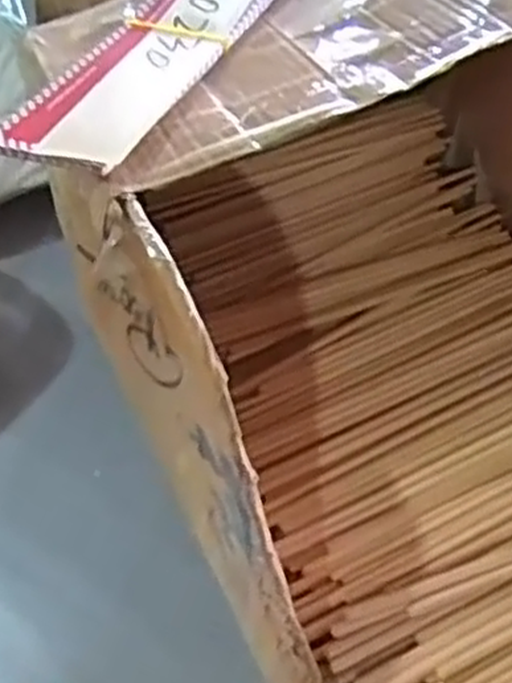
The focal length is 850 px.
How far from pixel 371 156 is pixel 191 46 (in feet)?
0.649

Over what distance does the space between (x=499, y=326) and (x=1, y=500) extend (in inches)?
13.53

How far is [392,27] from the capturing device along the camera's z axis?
0.489 meters

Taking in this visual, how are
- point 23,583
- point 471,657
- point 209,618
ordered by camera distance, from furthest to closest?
point 23,583 > point 209,618 > point 471,657

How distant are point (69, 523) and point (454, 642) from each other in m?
0.249

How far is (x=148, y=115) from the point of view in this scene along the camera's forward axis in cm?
45.1

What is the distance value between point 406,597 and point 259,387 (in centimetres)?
16.9

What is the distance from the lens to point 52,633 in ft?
1.604

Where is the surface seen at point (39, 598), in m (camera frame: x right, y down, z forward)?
(-0.126, 0.149, 0.507)

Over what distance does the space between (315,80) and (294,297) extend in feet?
0.525

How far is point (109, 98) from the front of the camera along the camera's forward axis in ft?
1.494

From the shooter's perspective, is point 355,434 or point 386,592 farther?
point 355,434

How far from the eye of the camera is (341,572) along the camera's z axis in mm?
430

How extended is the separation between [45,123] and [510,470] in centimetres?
31.1

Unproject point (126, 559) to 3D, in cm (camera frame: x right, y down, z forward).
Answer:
(-7.5, 12.6, 50.3)

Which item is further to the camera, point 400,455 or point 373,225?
point 373,225

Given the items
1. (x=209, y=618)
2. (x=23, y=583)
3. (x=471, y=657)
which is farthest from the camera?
(x=23, y=583)

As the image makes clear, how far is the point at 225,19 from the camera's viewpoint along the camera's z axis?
1.688 ft

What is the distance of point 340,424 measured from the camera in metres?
0.510

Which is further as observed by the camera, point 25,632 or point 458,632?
point 25,632

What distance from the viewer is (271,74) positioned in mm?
474

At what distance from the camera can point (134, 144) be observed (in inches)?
17.29

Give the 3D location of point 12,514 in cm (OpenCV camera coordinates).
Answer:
(-15.4, 10.9, 55.3)
